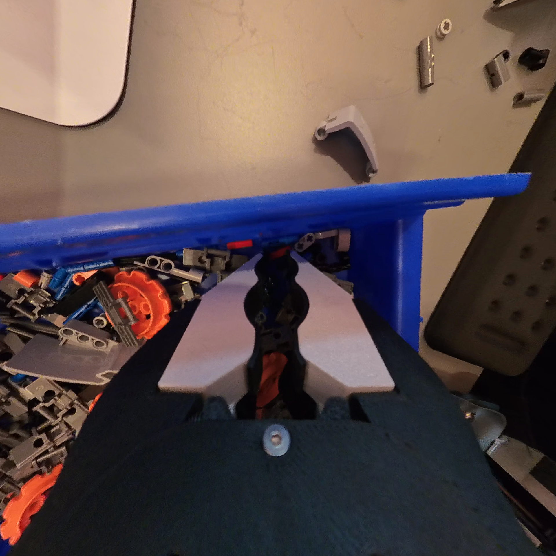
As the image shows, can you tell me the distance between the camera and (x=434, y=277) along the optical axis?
0.185 m

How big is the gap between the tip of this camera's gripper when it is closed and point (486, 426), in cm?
23.8

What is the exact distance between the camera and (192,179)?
0.140 metres

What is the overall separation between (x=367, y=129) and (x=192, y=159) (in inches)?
4.16

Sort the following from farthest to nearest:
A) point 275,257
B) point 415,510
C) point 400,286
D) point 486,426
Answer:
point 486,426
point 275,257
point 400,286
point 415,510

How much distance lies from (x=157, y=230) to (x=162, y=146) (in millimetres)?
112

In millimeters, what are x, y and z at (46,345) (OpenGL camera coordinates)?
(-124, -36, -125)

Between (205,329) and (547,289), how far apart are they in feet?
0.830

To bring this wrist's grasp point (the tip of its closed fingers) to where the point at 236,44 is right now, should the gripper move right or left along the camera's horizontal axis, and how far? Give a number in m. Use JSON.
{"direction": "left", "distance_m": 0.023}

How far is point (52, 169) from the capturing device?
12.7 centimetres

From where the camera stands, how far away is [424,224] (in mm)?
173

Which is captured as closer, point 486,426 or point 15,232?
point 15,232

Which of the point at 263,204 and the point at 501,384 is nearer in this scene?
the point at 263,204

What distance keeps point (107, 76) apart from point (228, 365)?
15.6 centimetres

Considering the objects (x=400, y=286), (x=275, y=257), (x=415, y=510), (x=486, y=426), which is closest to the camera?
(x=415, y=510)

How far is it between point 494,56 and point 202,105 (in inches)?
7.58

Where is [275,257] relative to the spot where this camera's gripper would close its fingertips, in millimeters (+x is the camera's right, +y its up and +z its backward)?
(-2, -2, -2)

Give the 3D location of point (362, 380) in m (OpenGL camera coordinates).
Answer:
(0.023, -0.028, -0.065)

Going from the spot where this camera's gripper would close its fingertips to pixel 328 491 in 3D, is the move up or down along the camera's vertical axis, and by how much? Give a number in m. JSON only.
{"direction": "down", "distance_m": 0.054}

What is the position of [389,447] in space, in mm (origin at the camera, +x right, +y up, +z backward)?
(23, -35, -48)

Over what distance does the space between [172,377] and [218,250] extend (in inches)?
3.38

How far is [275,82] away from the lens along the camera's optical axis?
0.446 ft

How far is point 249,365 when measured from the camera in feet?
0.228

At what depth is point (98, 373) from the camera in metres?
0.121

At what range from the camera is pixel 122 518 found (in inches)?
1.55

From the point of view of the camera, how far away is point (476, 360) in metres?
0.188
